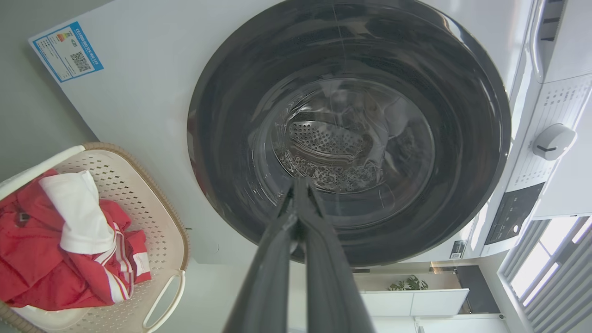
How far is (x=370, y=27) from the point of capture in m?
0.26

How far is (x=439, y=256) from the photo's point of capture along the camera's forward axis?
50.4 centimetres

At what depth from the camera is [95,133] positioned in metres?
0.43

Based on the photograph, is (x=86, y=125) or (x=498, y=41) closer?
(x=498, y=41)

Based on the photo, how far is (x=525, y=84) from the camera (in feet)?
1.01

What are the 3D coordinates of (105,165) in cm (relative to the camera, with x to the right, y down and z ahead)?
(-32.0, -1.9, 36.3)

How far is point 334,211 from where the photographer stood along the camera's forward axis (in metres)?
0.48

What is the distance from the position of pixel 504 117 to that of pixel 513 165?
6.27 inches

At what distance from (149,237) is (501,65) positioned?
2.211 ft

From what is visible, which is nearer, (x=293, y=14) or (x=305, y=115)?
(x=293, y=14)

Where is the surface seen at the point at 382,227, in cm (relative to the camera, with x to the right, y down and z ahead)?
(17.2, 10.2, 45.5)

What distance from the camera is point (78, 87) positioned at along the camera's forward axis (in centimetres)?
38.2

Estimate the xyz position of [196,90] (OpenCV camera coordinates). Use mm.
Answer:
(-149, -129, 330)

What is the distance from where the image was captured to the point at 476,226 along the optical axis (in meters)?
0.46

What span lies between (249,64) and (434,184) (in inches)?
13.42

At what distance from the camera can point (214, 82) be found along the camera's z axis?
321 millimetres

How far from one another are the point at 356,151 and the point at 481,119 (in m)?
0.19

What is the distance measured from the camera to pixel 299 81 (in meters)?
0.33

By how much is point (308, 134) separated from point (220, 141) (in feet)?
0.51

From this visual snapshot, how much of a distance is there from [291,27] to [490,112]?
0.28 meters

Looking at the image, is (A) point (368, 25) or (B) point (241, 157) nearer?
(A) point (368, 25)
